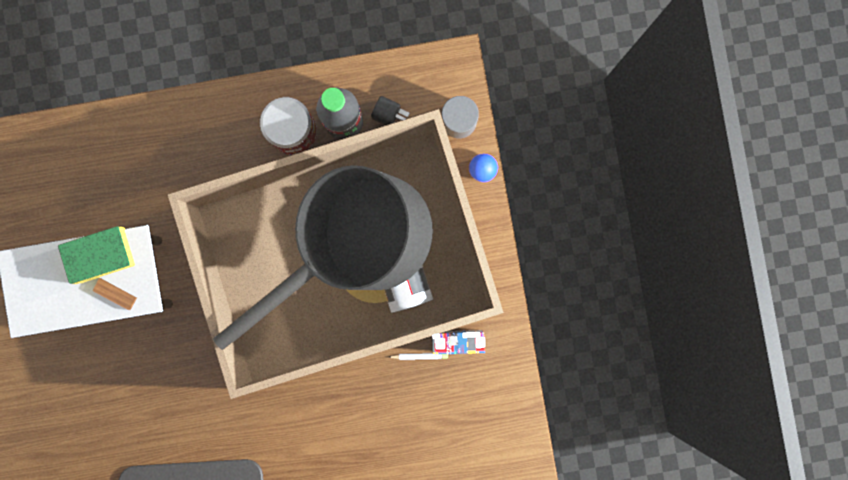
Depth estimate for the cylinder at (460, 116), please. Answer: 6.2 feet
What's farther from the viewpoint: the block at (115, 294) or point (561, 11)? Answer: Point (561, 11)
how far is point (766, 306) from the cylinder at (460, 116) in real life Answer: 1.7 feet
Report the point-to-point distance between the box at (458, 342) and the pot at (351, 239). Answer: 0.7 feet
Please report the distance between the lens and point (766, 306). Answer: 6.0 feet
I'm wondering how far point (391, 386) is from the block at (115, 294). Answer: 1.5 feet
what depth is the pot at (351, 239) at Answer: 6.0 feet
